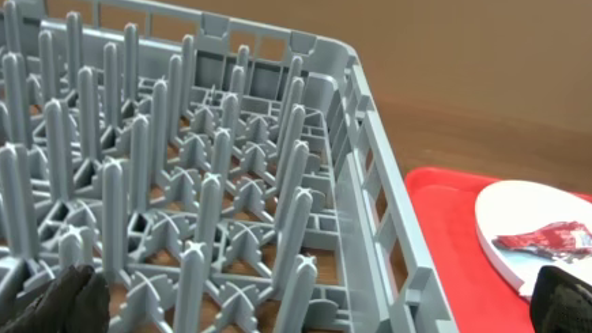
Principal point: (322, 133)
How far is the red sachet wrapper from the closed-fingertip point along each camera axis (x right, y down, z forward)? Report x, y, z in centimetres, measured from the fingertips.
22.1, 6.5, 30.4
